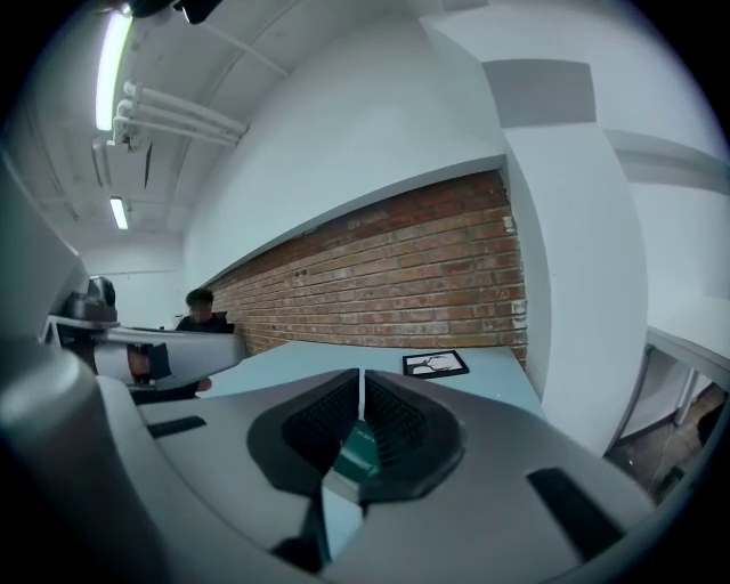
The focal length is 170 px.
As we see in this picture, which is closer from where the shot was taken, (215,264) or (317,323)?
(317,323)

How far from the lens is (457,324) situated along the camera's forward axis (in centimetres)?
63.1

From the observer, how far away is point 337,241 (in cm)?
88.5

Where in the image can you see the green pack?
(355, 449)

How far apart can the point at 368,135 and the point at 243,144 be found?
1533mm

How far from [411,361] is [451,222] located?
54.9cm

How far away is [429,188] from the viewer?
24.99 inches

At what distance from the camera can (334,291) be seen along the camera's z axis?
92.1 centimetres

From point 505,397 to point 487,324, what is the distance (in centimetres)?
32.9

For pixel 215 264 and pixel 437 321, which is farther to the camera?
pixel 215 264

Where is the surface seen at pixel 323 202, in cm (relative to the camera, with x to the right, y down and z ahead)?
(-18.0, -39.0, 73.6)

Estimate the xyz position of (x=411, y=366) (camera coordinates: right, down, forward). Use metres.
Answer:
(0.167, 0.272, 0.550)

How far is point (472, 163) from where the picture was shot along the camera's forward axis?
45.1 centimetres

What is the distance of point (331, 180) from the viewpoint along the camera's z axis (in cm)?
70.6

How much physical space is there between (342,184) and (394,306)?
0.582m

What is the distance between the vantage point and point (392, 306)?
30.10 inches

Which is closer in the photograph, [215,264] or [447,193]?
[447,193]

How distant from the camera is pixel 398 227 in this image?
28.28 inches
